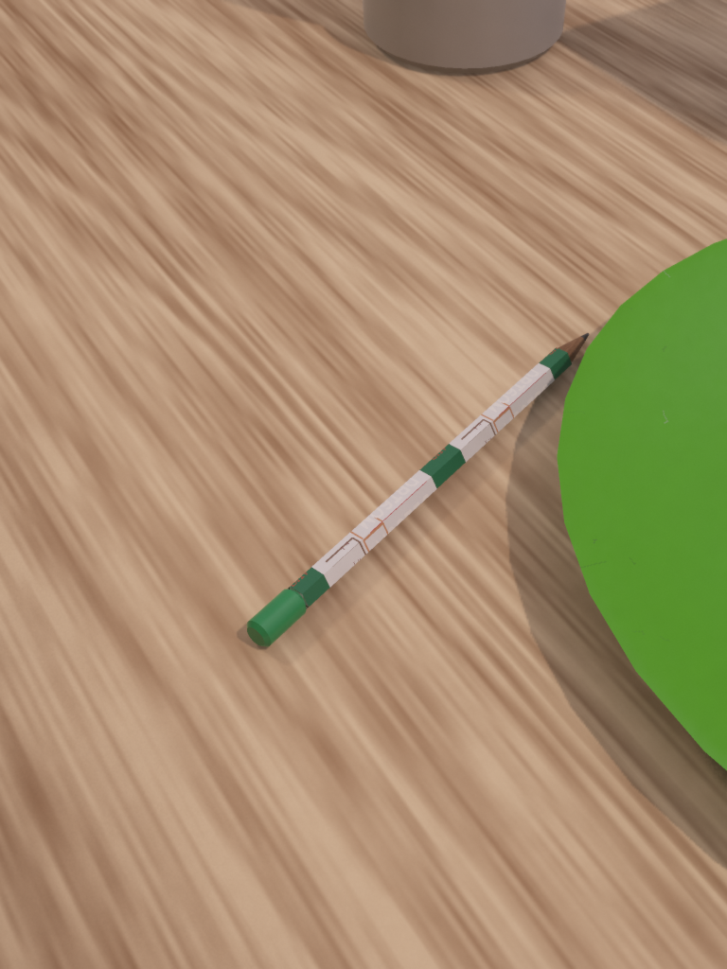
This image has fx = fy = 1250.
(1) How far away from the viewer does the pencil at (406, 499) sit? No need to be exact.
Solution: The pencil at (406, 499) lies at roughly 12 inches from the camera.
(2) The point at (33, 659) and the point at (458, 56): which one is nearer to the camera?
Solution: Between the point at (33, 659) and the point at (458, 56), the one that comes first in depth is the point at (33, 659).
(3) Estimate the distance that separates the point at (33, 659) and the pencil at (406, 499). No need to be exact.
Solution: Measured point to point, the point at (33, 659) and the pencil at (406, 499) are 4 inches apart.
(4) quick q: the point at (375, 514) under 8 inches from the cam? Return a boolean.
Solution: false
